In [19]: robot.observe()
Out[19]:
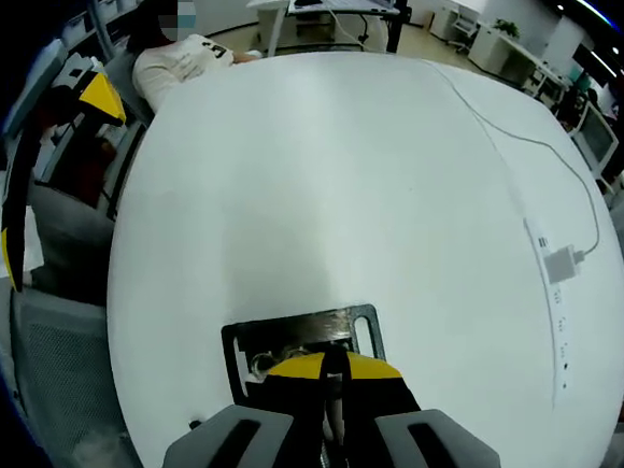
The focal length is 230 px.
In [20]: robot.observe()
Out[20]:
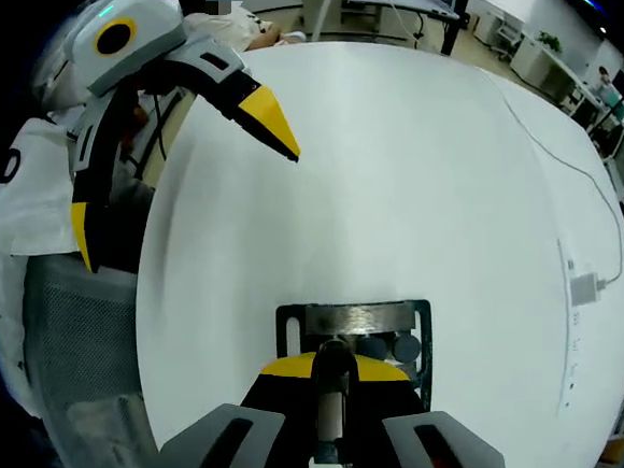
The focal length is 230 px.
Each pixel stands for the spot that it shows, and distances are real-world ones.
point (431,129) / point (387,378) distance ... 29.6 cm
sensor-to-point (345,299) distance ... 19.1 cm
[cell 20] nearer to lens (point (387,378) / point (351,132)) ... Point (387,378)
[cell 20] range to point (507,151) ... 23.8 cm
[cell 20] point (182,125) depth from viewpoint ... 29.2 cm
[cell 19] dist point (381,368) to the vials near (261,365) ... 8.7 cm
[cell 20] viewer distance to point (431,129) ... 25.2 cm
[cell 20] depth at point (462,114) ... 26.3 cm
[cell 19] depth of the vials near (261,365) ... 13.1 cm
